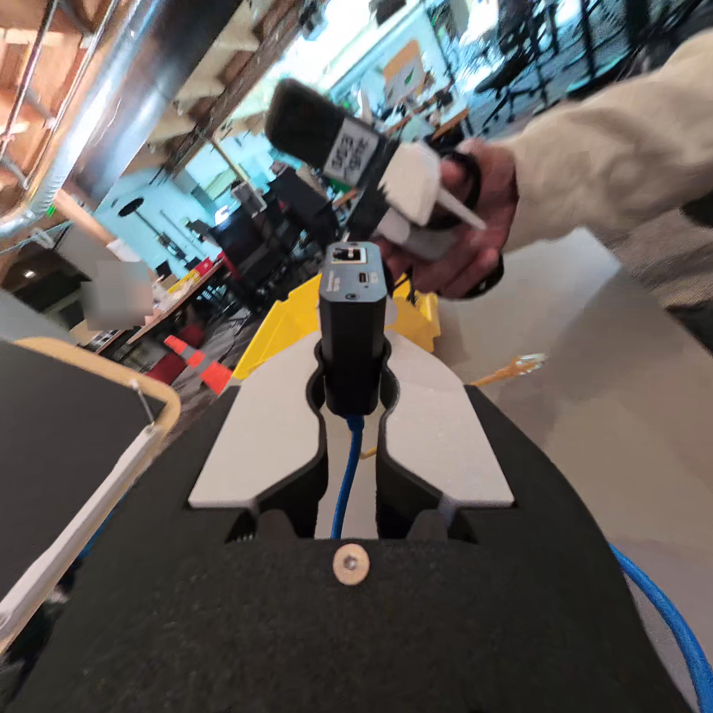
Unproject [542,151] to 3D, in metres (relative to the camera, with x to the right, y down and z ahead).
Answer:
(0.140, -0.155, 0.225)

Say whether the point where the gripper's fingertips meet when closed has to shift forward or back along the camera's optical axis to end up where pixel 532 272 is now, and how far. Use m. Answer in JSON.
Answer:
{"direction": "forward", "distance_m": 0.235}

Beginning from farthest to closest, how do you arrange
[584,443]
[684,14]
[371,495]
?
[684,14]
[371,495]
[584,443]

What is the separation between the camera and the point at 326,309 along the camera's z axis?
93 millimetres

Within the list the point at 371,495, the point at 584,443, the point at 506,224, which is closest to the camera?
the point at 584,443

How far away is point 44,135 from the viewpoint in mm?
3947

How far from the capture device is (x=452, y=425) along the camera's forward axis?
79mm

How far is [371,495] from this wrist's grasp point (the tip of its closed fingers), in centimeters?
20.7

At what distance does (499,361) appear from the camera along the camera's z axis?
0.312 metres

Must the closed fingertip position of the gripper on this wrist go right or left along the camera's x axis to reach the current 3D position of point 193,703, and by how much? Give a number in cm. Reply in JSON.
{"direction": "left", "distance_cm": 1.9}

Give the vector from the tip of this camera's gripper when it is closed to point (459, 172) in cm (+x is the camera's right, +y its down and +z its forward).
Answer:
(6.7, -10.8, 4.9)

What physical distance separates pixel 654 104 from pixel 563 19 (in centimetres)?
640.0

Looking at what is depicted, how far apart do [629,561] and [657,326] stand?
0.191 metres

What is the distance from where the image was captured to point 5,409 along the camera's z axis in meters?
0.351

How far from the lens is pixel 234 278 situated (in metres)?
3.093

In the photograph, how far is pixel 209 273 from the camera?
9.348 feet

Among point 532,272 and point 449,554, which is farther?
point 532,272

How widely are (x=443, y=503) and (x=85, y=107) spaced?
205.57 inches

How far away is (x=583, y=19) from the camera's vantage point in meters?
2.523

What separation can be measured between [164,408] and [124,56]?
14.610 feet

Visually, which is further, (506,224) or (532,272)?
(532,272)

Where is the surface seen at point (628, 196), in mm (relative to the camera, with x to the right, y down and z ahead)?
(218, -129, 240)

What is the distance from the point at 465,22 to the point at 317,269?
3.068m

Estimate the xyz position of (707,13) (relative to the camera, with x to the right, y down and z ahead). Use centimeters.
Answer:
(242.4, -236.5, 206.5)

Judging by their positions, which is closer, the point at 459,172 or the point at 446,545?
the point at 446,545

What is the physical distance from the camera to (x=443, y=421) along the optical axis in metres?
0.081

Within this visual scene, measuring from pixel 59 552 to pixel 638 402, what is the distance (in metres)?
0.522
